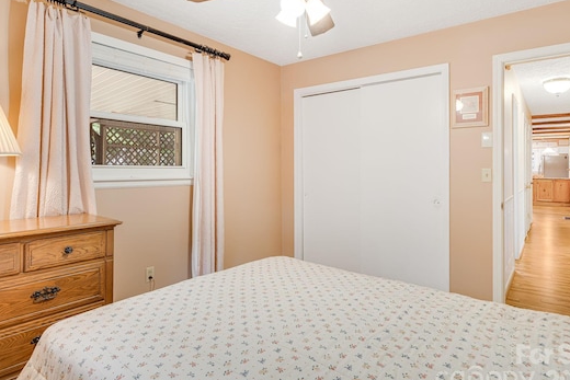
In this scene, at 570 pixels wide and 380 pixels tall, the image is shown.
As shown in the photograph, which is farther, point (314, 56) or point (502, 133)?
point (314, 56)

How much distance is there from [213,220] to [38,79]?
60.9 inches

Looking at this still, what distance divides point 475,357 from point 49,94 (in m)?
2.35

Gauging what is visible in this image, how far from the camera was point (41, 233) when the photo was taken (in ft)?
5.22

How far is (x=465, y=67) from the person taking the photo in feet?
8.86

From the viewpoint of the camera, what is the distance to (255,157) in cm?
350

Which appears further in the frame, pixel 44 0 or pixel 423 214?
pixel 423 214

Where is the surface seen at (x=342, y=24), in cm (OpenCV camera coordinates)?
(46, -132, 265)

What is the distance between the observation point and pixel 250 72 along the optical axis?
338 cm

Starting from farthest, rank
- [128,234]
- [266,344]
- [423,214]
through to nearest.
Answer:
1. [423,214]
2. [128,234]
3. [266,344]

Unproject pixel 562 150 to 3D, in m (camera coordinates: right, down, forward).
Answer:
(9.02, -1.30, 11.15)

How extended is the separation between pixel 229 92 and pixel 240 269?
1901mm

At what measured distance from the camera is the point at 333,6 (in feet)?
7.65

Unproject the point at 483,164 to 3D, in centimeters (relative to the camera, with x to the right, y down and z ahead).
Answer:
(155, -20, 266)

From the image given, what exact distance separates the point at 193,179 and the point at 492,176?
2375 mm

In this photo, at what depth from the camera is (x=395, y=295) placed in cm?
152

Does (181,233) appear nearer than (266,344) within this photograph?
No

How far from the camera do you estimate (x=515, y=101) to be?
3.91 metres

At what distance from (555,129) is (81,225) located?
11.3 metres

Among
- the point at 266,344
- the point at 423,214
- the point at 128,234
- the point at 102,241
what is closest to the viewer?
the point at 266,344

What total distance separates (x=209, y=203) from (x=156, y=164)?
530 mm

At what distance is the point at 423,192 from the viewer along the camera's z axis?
2.96m

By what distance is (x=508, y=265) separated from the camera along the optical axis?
3315 mm
